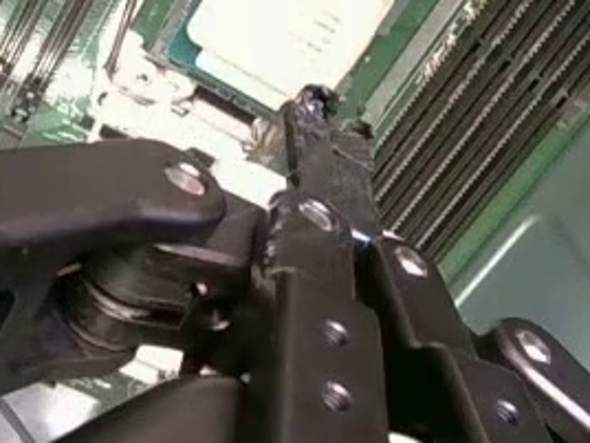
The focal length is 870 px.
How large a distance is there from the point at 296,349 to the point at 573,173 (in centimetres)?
18.0

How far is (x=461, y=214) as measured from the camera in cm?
26.0

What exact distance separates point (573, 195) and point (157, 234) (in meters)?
0.166

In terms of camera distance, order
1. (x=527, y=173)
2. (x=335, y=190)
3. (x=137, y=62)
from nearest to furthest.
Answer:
(x=335, y=190) < (x=137, y=62) < (x=527, y=173)

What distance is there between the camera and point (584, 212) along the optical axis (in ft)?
0.775

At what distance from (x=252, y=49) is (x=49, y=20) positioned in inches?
2.07

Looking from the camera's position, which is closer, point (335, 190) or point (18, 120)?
point (335, 190)

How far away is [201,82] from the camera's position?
23.0cm

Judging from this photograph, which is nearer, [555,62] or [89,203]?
[89,203]

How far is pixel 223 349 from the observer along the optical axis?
11.1cm

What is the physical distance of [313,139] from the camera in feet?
0.507

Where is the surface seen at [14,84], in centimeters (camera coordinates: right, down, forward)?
(-7.5, -3.6, 22.7)

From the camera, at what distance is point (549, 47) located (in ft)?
0.770

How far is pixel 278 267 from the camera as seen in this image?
10.9cm

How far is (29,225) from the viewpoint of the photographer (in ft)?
0.294

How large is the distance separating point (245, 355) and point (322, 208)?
1.61 inches

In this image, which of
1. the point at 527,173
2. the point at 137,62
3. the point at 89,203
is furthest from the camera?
the point at 527,173

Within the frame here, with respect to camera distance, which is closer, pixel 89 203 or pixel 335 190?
pixel 89 203

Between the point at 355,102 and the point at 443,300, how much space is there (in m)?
0.119

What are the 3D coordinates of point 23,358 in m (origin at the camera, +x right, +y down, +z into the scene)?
(-0.033, 0.016, 0.103)

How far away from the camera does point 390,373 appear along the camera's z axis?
0.113 m

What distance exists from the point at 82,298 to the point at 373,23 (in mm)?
137

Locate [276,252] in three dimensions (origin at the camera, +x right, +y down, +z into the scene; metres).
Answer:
(-0.003, 0.004, 0.114)
